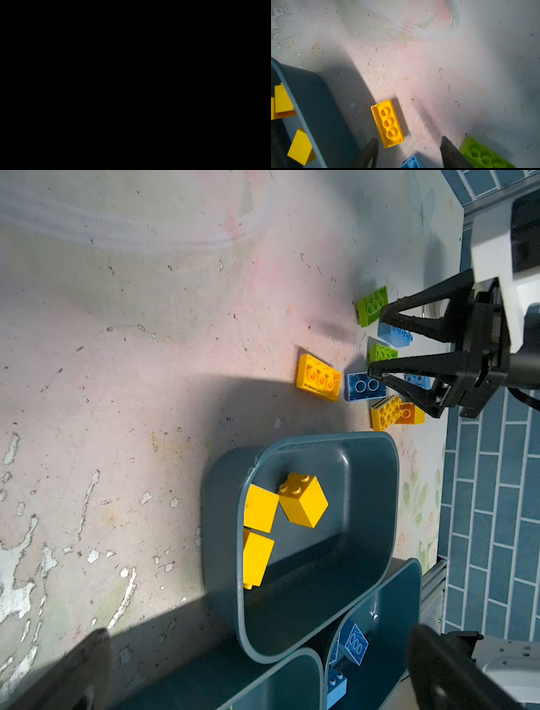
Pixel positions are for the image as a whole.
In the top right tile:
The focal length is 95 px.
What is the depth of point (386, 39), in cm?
16.5
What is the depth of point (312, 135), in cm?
9.9
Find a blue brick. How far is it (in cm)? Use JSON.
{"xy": [412, 162], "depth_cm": 14.3}
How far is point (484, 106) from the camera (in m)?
0.145
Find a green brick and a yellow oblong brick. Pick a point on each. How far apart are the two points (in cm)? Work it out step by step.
Green brick: at (482, 153), depth ≈ 13.2 cm
Yellow oblong brick: at (387, 123), depth ≈ 15.0 cm
Difference across the image ≈ 13.9 cm
Depth difference = 15.0 - 13.2 = 1.8 cm
Straight-line distance = sqrt(difference across the image^2 + depth difference^2) = sqrt(13.9^2 + 1.8^2) = 14.0 cm
